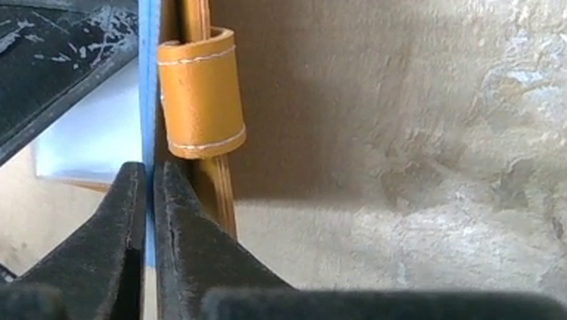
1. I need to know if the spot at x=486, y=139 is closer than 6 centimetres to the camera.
no
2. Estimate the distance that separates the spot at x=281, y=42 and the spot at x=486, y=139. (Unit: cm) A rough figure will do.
That's roughly 6 centimetres.
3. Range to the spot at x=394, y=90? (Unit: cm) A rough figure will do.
I'd say 15 centimetres.
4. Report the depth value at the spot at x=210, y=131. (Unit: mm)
Its depth is about 126 millimetres.
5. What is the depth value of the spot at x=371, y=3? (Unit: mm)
The depth is 150 millimetres.
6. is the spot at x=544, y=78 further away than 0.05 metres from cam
yes
